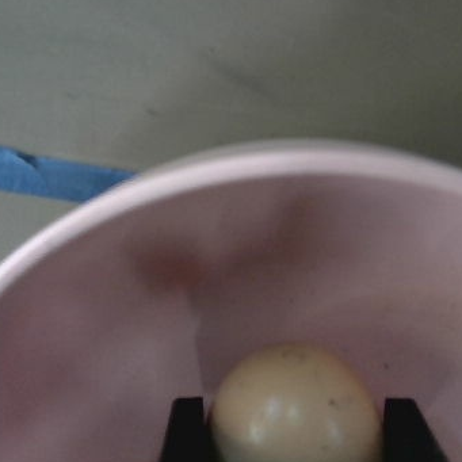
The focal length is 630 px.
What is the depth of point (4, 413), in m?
0.123
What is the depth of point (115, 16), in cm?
13.0
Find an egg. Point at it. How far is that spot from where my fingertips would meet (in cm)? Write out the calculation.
Where the fingertips would meet: at (293, 435), depth ≈ 16.0 cm
Egg: at (297, 426), depth ≈ 12.7 cm
Ahead = object depth − fingertip depth = 12.7 − 16.0 = -3.3 cm
Right of the fingertips ≈ -0.2 cm
Down from the fingertips ≈ -1.4 cm
Total distance = √(ahead² + right² + down²) = √((-3.3)² + (-0.2)² + (-1.4)²) = 3.6 cm
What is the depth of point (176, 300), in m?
0.143
